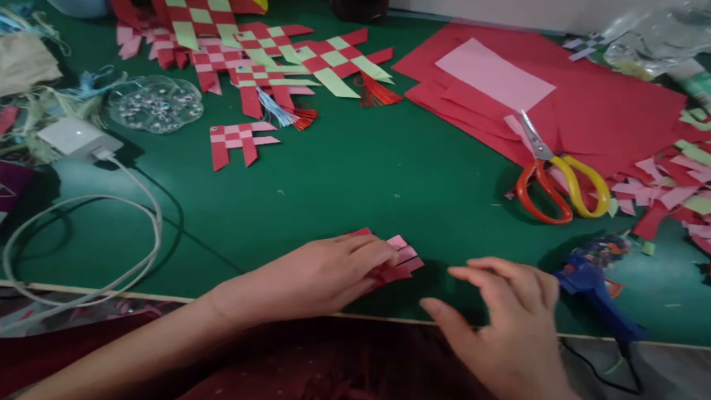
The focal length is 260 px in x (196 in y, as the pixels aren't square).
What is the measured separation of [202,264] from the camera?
0.279m

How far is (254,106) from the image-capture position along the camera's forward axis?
0.332m

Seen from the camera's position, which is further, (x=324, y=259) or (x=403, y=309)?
(x=403, y=309)

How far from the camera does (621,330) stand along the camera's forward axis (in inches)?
9.37

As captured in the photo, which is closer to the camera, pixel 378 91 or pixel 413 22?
pixel 378 91

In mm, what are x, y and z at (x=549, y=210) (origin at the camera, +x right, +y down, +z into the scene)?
(231, 17, 295)

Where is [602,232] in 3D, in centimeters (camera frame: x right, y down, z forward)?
(29.5, 5.1, 29.1)

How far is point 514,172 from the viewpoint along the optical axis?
31.2cm

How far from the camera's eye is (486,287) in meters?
0.196

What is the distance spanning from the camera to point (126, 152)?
31.5 centimetres

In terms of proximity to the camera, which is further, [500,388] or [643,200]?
[643,200]

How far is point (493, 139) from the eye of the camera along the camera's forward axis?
32.4 centimetres

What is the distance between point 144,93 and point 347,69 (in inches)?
10.14

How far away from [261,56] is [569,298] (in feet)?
1.754

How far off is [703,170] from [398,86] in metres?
0.417

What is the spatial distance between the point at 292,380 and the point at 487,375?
140 millimetres

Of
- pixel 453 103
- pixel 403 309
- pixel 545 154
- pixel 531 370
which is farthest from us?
pixel 453 103

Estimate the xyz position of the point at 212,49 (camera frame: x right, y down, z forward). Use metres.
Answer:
(-0.189, -0.265, 0.361)

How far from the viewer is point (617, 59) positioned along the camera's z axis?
360mm

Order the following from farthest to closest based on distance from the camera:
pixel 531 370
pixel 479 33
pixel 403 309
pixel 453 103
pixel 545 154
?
pixel 479 33
pixel 453 103
pixel 545 154
pixel 403 309
pixel 531 370

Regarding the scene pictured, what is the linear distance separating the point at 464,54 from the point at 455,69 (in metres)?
0.039

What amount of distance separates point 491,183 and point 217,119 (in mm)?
353

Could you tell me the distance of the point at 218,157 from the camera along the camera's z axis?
31.5 cm
